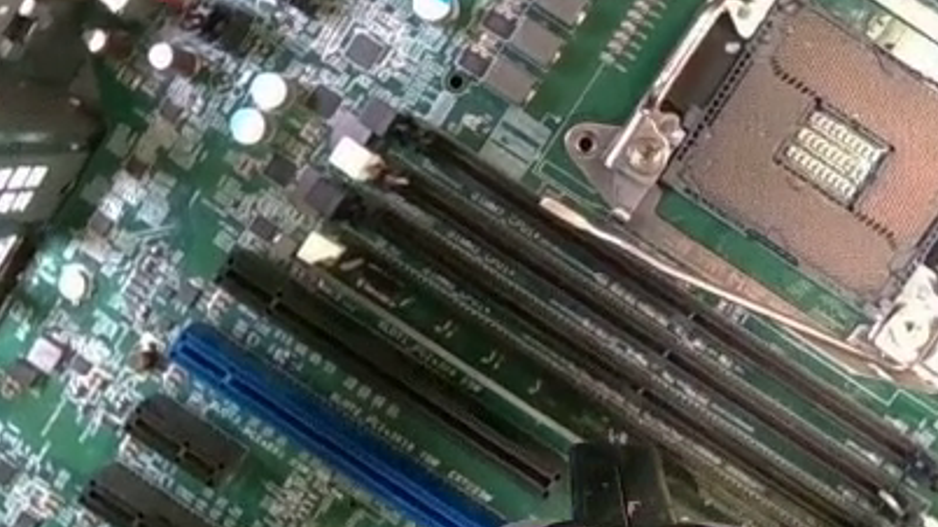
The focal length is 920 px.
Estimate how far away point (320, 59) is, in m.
0.209
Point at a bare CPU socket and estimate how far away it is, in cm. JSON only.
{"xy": [848, 145], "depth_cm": 20.4}
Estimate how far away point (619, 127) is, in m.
0.205
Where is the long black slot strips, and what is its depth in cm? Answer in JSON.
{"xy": [687, 367], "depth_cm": 20.5}
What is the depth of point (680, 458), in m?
0.209
